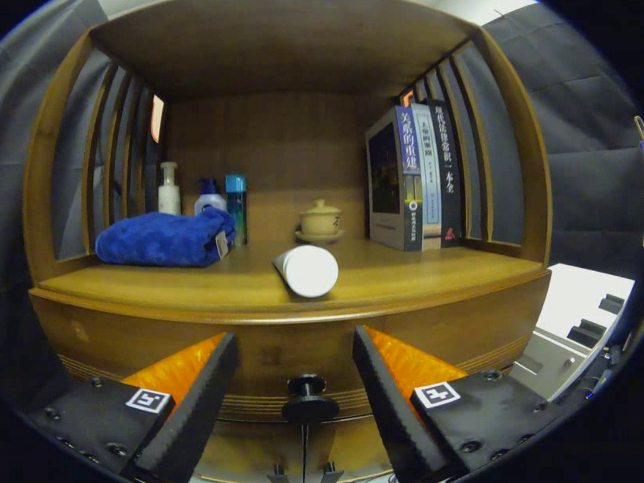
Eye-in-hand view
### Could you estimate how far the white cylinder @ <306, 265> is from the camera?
18.5 cm.

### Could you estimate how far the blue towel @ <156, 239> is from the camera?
29.4 cm.

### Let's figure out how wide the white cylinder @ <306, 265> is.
Maybe 4.0 cm.

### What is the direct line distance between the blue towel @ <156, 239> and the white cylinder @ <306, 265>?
Roughly 21.5 cm in a straight line.

